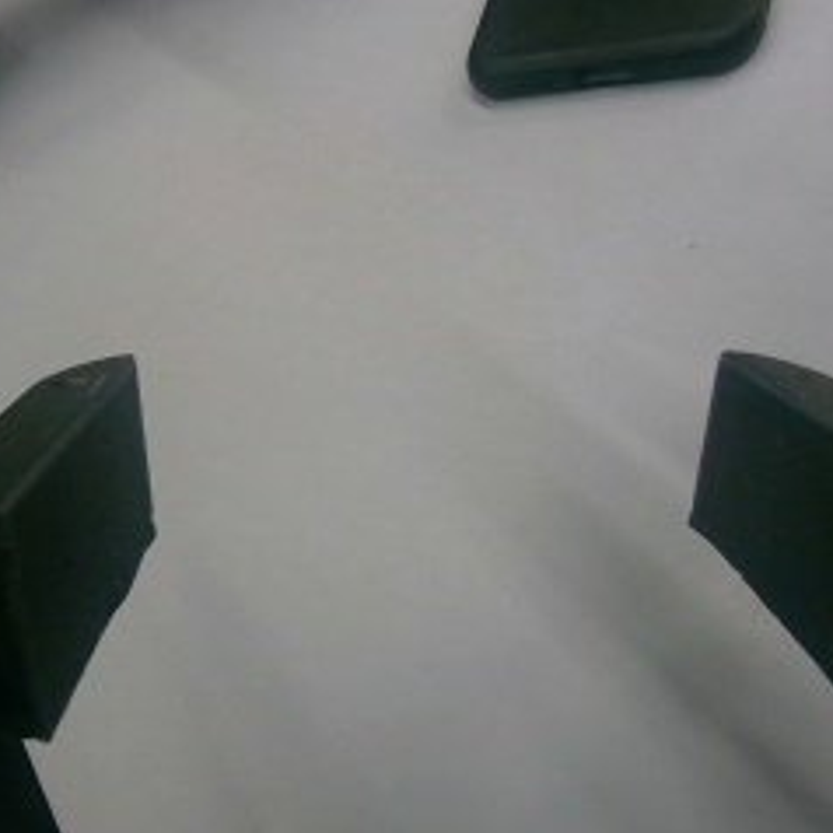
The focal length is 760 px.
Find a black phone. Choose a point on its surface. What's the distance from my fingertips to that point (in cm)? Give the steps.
Where the fingertips would meet: pixel (430, 460), depth ≈ 11.2 cm
Black phone: pixel (558, 43), depth ≈ 20.5 cm
Ahead = object depth − fingertip depth = 20.5 − 11.2 = 9.3 cm
Right of the fingertips ≈ 4.2 cm
Down from the fingertips ≈ -10.7 cm
Distance = √(ahead² + right² + down²) = √(9.3² + 4.2² + (-10.7)²) = 14.8 cm
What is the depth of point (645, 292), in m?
0.17
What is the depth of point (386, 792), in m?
0.14
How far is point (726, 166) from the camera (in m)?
0.18
